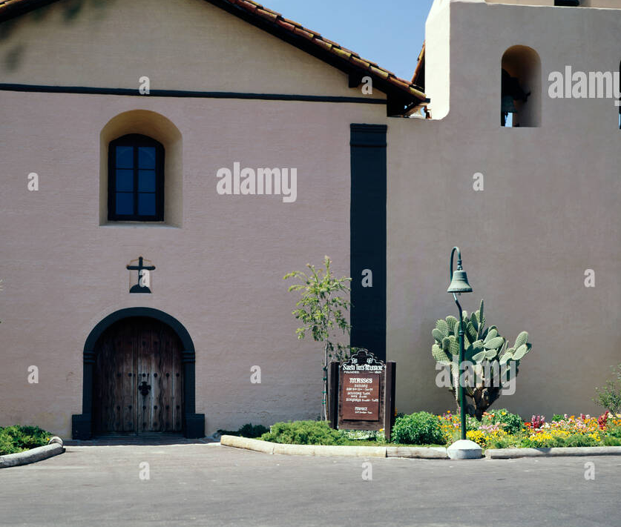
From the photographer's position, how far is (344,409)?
1721 centimetres

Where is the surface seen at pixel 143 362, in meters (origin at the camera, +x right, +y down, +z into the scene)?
(-3.24, 1.93, 19.28)

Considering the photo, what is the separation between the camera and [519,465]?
15.1 m

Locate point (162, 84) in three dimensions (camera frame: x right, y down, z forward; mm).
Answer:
(-2847, -3449, 18937)

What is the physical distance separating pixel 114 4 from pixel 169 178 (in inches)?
664

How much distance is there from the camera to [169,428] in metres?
19.3

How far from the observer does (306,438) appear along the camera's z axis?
55.3ft

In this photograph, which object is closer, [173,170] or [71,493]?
[71,493]

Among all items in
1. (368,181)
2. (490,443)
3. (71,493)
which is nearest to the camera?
(71,493)

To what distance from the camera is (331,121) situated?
19.8 meters

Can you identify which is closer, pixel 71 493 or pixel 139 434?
pixel 71 493

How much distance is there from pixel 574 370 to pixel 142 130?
9.97 m

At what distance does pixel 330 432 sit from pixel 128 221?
5.97 metres

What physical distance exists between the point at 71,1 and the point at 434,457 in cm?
1411

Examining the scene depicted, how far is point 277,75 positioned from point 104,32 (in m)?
16.6

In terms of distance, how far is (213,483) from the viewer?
12.4 m

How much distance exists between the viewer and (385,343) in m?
19.7

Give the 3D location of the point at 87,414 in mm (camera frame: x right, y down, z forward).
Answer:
(-4146, 2810, 18407)

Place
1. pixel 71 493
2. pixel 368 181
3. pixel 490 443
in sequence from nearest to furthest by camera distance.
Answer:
pixel 71 493 < pixel 490 443 < pixel 368 181

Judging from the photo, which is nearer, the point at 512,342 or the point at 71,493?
the point at 71,493

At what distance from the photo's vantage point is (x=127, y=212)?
19.6 metres

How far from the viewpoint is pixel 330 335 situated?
1935cm

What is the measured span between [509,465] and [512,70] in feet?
32.8
